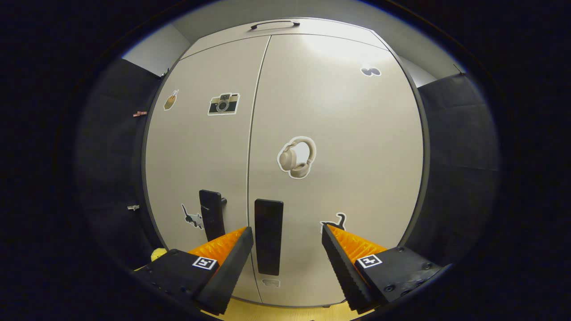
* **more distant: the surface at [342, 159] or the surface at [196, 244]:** the surface at [196, 244]
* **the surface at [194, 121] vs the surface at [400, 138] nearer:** the surface at [400, 138]
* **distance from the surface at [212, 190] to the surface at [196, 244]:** 0.16 meters
